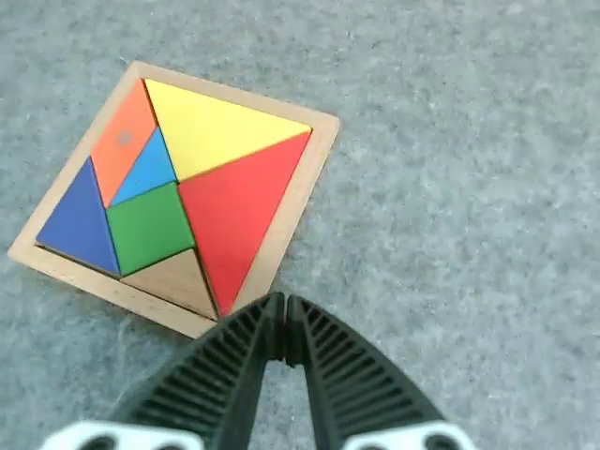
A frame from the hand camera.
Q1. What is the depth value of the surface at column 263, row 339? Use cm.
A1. 11.4

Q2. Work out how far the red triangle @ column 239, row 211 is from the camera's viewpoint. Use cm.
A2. 19.4

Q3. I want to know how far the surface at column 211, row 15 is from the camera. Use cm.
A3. 25.5

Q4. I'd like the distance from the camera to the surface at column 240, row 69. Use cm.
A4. 23.7

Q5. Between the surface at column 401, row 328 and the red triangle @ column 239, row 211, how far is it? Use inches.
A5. 3.5

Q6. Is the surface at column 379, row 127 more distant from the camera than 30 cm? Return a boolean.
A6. False

